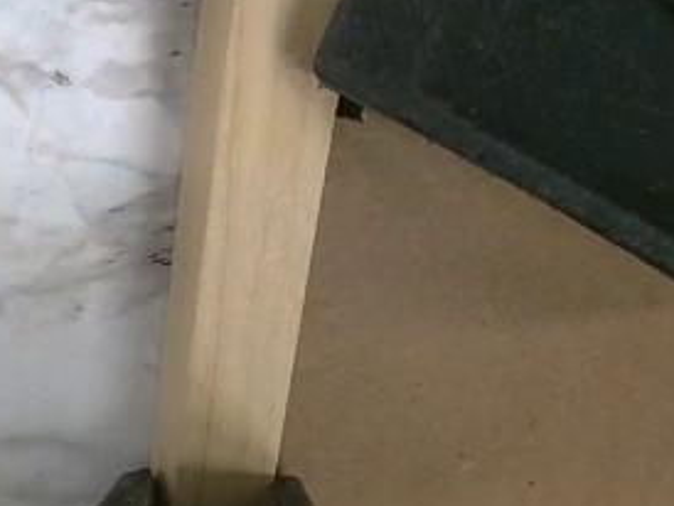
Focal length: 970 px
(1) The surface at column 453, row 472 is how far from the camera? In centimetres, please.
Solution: 15.7 cm.
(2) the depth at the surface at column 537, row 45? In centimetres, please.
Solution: Somewhere near 10.1 cm.
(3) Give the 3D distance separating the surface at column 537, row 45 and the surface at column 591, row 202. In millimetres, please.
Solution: Looks like 17 mm.
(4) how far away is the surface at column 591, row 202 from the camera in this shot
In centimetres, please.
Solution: About 10.2 cm.
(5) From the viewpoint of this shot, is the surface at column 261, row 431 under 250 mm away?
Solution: yes
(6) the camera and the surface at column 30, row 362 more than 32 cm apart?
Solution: no
